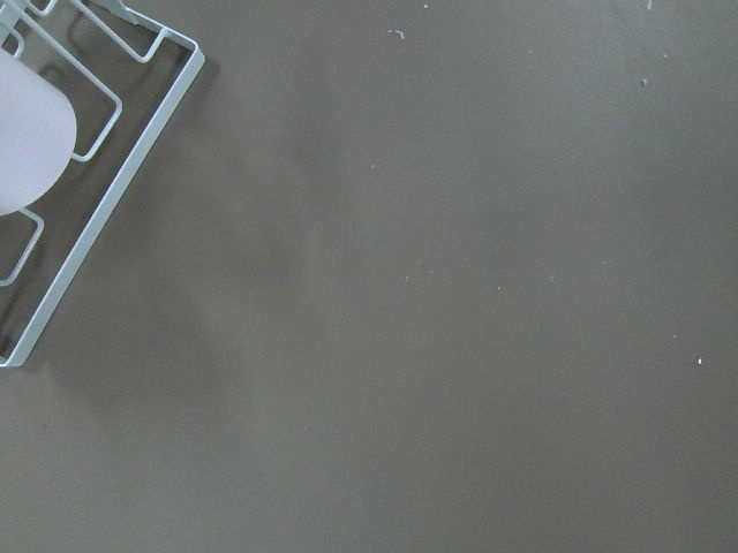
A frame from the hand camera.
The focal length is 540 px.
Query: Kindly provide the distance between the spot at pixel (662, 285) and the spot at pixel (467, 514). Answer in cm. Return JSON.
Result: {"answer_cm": 17.8}
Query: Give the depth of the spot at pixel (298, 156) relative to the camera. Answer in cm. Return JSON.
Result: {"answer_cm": 33.8}
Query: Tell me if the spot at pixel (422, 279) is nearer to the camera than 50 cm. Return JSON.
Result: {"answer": true}
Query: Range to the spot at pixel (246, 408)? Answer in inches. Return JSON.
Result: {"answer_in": 12.4}
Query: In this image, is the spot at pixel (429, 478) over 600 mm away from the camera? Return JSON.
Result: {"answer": false}
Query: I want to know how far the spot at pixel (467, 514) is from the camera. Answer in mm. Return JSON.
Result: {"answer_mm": 304}
